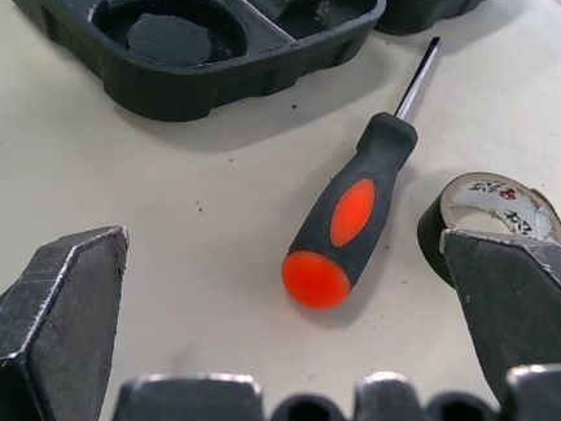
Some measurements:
Query: What is the distance between the camera and the spot at <456, 194>, in centimeters?
Result: 19.8
Query: Is the spot at <487, 315> more distant from the camera than 20 centimeters? Reply YES or NO.
Result: NO
Query: Which one is more in the foreground, the spot at <266, 224> or the spot at <298, 104>?
Result: spot at <266, 224>
